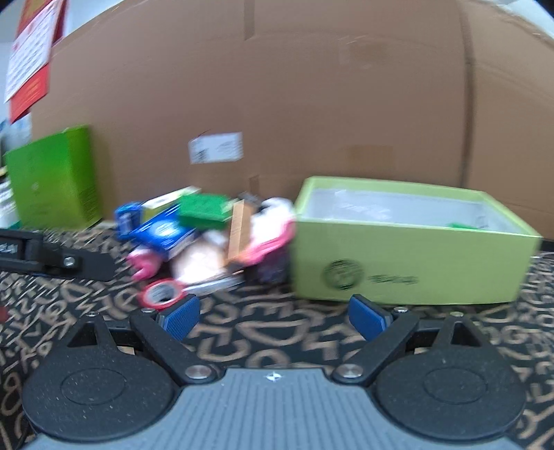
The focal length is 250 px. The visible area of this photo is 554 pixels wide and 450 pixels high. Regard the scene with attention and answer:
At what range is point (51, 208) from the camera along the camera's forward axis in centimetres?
40.4

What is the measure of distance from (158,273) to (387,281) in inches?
10.36

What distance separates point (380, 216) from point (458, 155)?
0.17 meters

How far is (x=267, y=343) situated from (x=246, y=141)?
0.28 m

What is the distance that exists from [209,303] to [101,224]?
0.38 m

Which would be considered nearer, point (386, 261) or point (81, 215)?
point (386, 261)

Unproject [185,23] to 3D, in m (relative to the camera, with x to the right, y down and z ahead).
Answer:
(-0.140, -0.340, 0.292)

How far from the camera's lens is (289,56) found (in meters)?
0.30

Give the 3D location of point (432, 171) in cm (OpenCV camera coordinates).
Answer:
(24.5, -9.6, 33.3)

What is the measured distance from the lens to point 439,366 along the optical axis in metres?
0.05

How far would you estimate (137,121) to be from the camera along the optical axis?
0.38 metres

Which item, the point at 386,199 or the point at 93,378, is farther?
the point at 386,199

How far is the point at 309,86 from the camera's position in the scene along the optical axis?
1.037 ft

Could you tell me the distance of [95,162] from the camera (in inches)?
16.94

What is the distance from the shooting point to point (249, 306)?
248 millimetres

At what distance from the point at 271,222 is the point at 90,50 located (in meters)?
0.52

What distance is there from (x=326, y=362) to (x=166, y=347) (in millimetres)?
152

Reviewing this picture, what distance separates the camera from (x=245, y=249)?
0.954ft

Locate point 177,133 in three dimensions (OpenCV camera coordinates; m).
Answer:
(-0.154, -0.165, 0.378)

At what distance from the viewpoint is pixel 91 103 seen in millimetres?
376

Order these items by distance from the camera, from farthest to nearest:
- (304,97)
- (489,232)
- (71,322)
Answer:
(304,97)
(71,322)
(489,232)

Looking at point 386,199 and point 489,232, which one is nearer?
point 489,232

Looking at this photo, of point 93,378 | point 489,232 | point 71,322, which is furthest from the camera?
point 71,322
